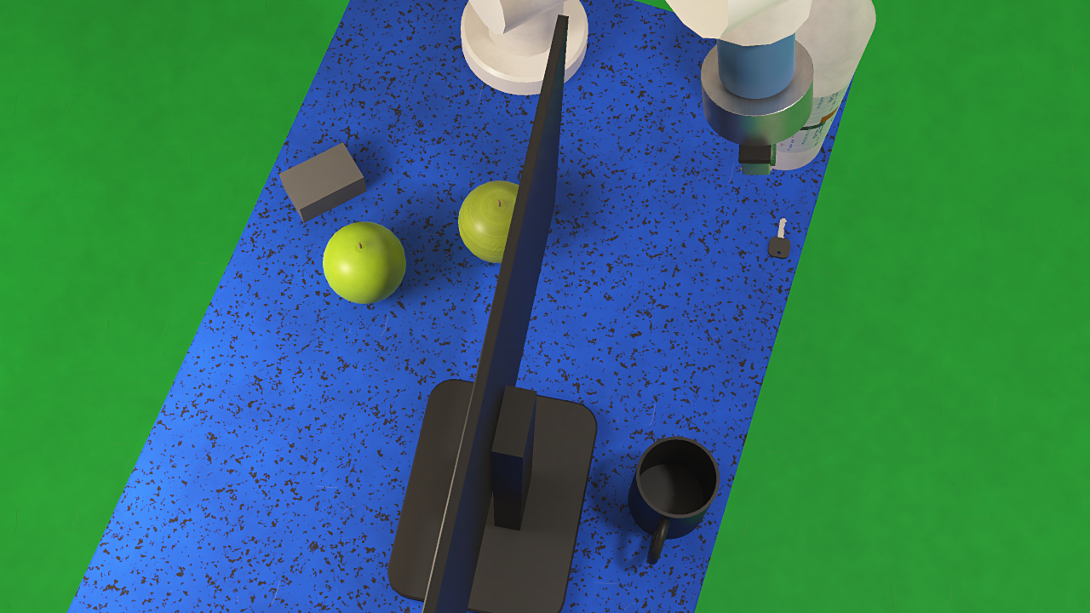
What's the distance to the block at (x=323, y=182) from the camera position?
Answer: It's 4.7 feet away.
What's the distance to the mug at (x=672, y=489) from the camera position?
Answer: It's 4.4 feet away.
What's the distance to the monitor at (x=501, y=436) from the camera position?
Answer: It's 3.5 feet away.
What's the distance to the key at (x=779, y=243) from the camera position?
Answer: It's 4.8 feet away.
